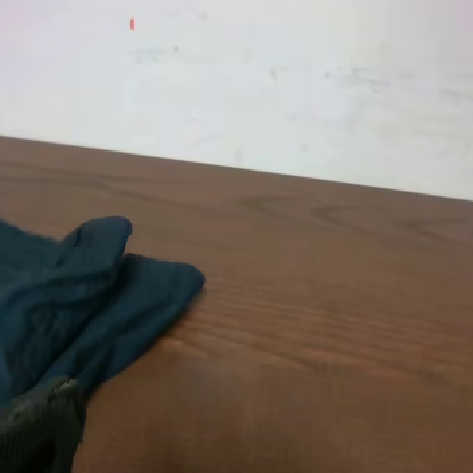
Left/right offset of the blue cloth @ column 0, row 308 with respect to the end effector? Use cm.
Left 16.3 cm.
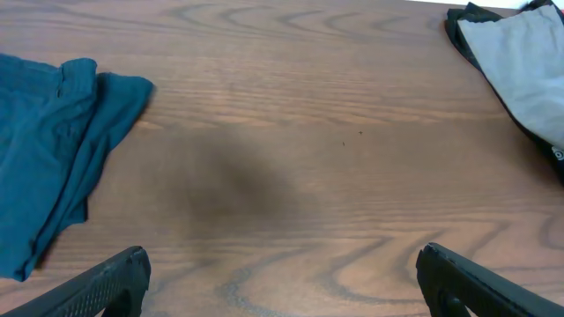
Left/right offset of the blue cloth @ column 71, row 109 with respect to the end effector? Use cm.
Left 23.9 cm.
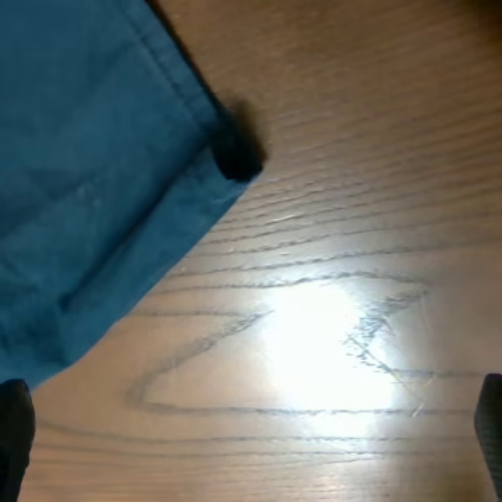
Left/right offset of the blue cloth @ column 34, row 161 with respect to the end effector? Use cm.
Left 11.7 cm.
